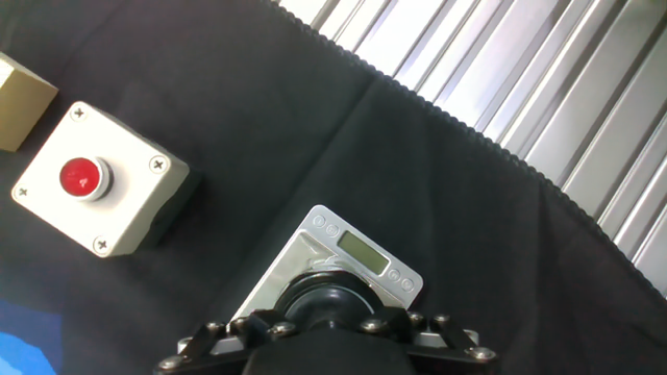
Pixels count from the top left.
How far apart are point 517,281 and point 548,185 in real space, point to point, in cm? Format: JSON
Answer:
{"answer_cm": 8.2}
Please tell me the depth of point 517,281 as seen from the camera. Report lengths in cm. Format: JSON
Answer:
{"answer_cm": 37.9}
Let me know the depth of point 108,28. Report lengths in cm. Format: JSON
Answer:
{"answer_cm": 38.9}
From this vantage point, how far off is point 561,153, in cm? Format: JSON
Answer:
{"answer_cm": 39.4}
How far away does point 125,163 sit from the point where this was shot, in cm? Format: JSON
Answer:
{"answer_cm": 29.7}
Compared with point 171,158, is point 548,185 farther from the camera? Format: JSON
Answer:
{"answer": true}
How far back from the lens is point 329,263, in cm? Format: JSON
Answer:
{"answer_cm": 36.3}
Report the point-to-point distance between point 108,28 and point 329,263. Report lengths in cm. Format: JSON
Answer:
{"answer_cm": 26.4}
